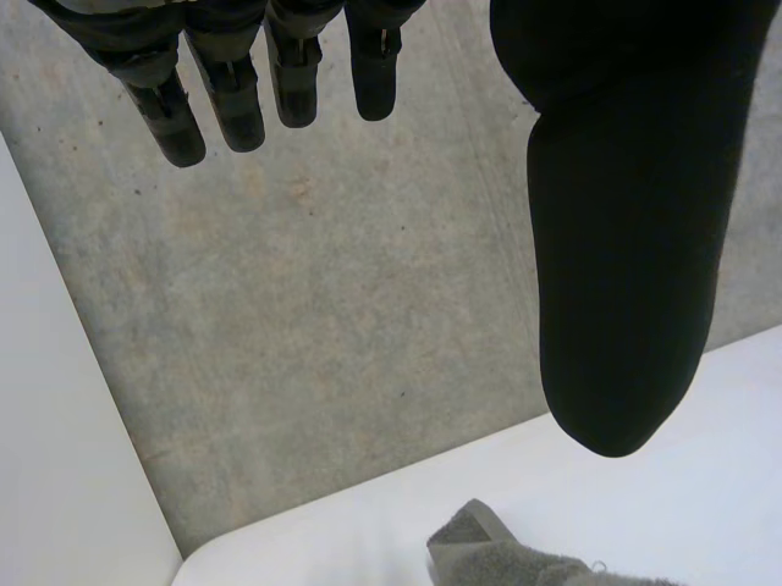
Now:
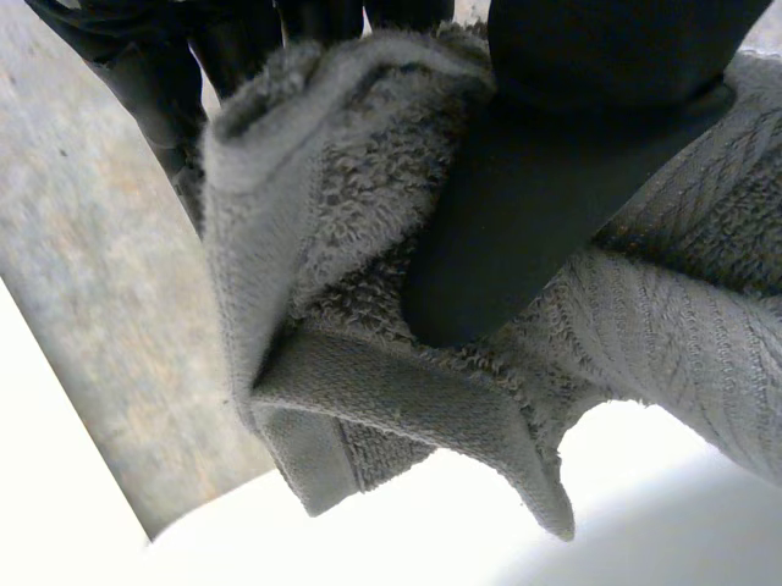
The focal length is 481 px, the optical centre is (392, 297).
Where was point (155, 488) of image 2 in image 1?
[191, 509]
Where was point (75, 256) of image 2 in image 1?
[139, 289]
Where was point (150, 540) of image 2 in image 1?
[183, 558]
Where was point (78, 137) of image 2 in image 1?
[152, 178]
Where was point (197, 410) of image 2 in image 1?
[236, 441]
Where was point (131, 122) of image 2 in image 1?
[201, 167]
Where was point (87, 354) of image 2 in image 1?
[141, 379]
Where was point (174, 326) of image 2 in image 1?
[222, 361]
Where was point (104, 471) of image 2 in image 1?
[147, 490]
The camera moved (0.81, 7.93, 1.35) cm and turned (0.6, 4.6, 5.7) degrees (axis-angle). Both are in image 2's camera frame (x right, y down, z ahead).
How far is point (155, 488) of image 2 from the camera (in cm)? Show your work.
Same point in image 1: (191, 509)
Lens distortion: small
With the camera's turn undone = (191, 509) rotated by (-0.6, -4.6, -5.7) degrees = (167, 545)
Disparity in y = 545 − 488 = 57 px
Pixels from centre = 545 − 297 = 248 px
Depth = (focal length × move down − pixels from centre × move ahead) ÷ disparity = (481 × 7.93 − 248 × 1.35) ÷ 57 = (3814.33 − 334.8) ÷ 57 = 3479.53 ÷ 57 = 61.0 cm
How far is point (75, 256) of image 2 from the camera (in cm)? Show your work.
Same point in image 1: (139, 289)
Lens distortion: small
With the camera's turn undone = (139, 289) rotated by (-0.6, -4.6, -5.7) degrees = (88, 322)
Disparity in y = 322 − 256 = 66 px
Pixels from centre = 322 − 297 = 25 px
Depth = (focal length × move down − pixels from centre × move ahead) ÷ disparity = (481 × 7.93 − 25 × 1.35) ÷ 66 = (3814.33 − 33.75) ÷ 66 = 3780.58 ÷ 66 = 57.3 cm
